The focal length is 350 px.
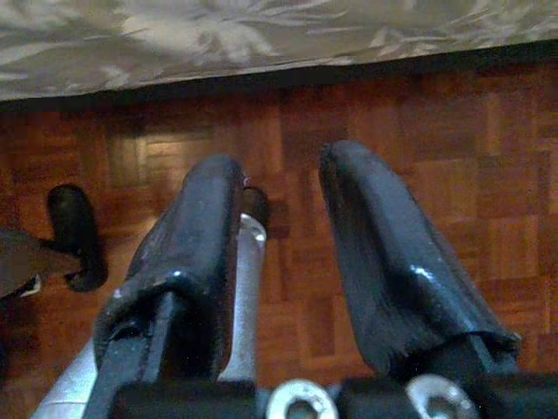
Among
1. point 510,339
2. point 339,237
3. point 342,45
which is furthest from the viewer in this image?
point 342,45

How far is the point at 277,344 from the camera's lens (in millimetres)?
729

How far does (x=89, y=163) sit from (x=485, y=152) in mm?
776

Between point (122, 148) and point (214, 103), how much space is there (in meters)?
0.20

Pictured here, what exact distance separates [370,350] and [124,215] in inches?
27.07

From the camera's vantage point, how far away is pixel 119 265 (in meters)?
0.69

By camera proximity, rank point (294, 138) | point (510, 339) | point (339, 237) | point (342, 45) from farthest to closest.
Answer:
1. point (294, 138)
2. point (342, 45)
3. point (339, 237)
4. point (510, 339)

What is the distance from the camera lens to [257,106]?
0.66 m

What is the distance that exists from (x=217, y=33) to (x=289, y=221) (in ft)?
1.26

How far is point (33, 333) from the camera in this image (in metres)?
0.72

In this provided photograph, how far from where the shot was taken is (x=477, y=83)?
67.3 centimetres

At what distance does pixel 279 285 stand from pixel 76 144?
1.567ft

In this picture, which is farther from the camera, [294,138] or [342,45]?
[294,138]

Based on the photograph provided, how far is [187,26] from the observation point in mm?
377

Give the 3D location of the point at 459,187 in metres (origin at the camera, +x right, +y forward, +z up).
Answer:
(0.371, 0.702, 0.036)

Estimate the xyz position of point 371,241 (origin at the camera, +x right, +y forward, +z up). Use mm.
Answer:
(18, 66, -7)

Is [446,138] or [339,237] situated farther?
[446,138]

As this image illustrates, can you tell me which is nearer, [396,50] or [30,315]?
[396,50]

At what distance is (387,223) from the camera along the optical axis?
0.06m

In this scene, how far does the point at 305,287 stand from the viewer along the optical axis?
28.11 inches

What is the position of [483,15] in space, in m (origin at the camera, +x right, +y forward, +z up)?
(0.272, 0.455, 0.248)

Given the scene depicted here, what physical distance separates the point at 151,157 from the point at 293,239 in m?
0.32

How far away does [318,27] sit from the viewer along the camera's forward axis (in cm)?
41.8
